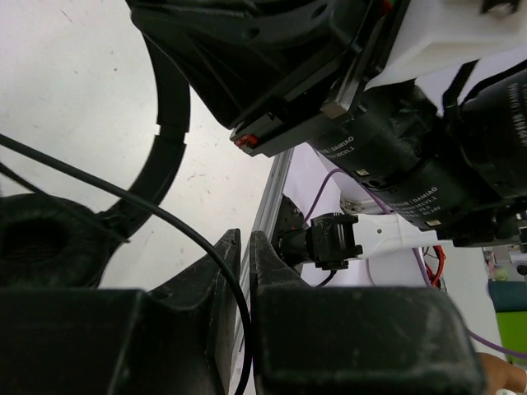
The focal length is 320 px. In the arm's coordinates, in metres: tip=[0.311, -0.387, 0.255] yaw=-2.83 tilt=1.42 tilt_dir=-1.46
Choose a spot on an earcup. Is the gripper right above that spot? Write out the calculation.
Earcup: pixel (33, 248)
Going straight down, the gripper lands at: (44, 288)
Error right in the image ≈ -0.055 m
Error up in the image ≈ -0.001 m
Image right, in the arm's axes = (cos(yaw), sin(yaw)) = (cos(-2.83), sin(-2.83)) = (-0.952, -0.307)
Image up, in the arm's axes = (-sin(yaw), cos(yaw)) = (0.307, -0.952)
Move = error right × image right + error up × image up = -0.055 × (-0.952, -0.307) + (-0.001) × (0.307, -0.952) = (0.052, 0.018) m
Target = tip + move = (0.311, -0.387) + (0.052, 0.018) = (0.363, -0.369) m
Distance to move = √(0.052² + 0.018²) = 0.055 m
Lined up (within 0.02 m)? 0.055 ≥ 0.02, so no
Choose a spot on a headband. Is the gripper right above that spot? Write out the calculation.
Headband: pixel (169, 123)
Going straight down, the gripper lands at: (44, 288)
Error right in the image ≈ -0.013 m (as if seen from straight overhead; perspective puts the point's pixel right of the landing spot)
Error up in the image ≈ 0.085 m
Image right, in the arm's axes = (cos(yaw), sin(yaw)) = (cos(-2.83), sin(-2.83)) = (-0.952, -0.307)
Image up, in the arm's axes = (-sin(yaw), cos(yaw)) = (0.307, -0.952)
Move = error right × image right + error up × image up = -0.013 × (-0.952, -0.307) + 0.085 × (0.307, -0.952) = (0.038, -0.077) m
Target = tip + move = (0.311, -0.387) + (0.038, -0.077) = (0.349, -0.464) m
Distance to move = √(0.038² + (-0.077)²) = 0.086 m
Lined up (within 0.02 m)? 0.086 ≥ 0.02, so no
